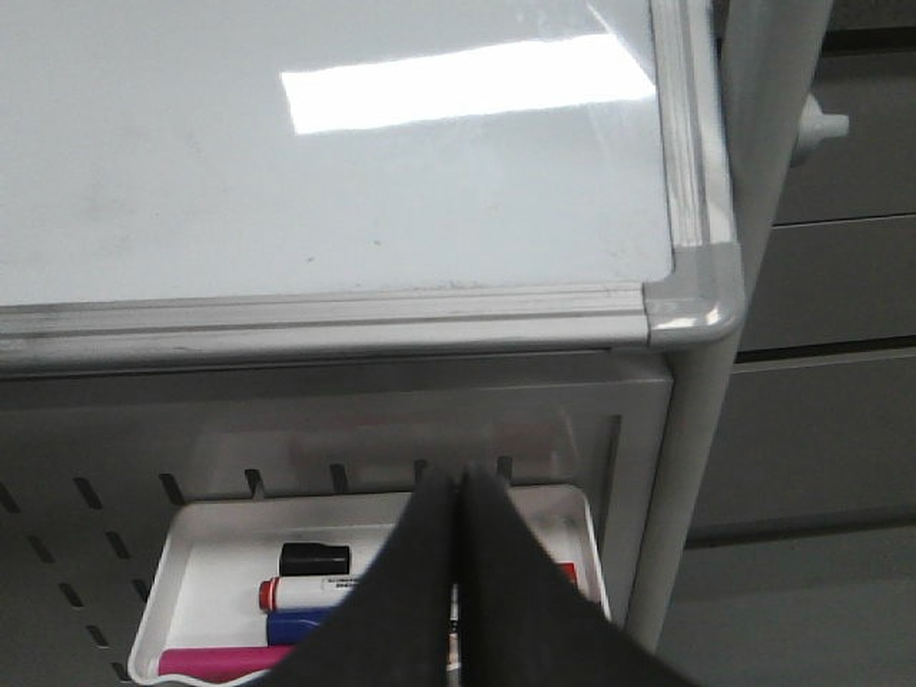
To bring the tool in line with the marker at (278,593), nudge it left.
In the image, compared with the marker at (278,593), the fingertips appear higher.
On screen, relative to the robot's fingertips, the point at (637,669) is lower.
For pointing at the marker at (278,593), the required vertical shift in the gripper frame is down.
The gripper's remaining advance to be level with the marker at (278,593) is 15.8 cm.
